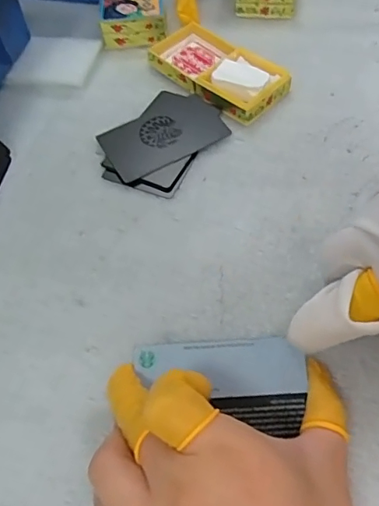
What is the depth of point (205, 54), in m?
0.37
